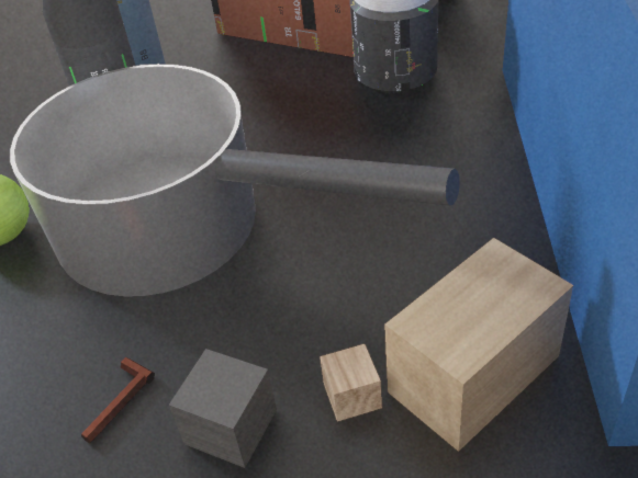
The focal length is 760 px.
Is the camera more than 0.9 m away from the block at (476,340)?
=> No.
Work out whether pixel (385,400) or pixel (454,391) is the more distant one.
=> Pixel (385,400).
How far would I have to move to get from the block at (476,340) to pixel (535,66) in a straight line? (Unit: meters) No need to be exact.
=> 0.26 m.
Out of pixel (114,322) and pixel (601,296), which one is the farther away?
=> Pixel (114,322).
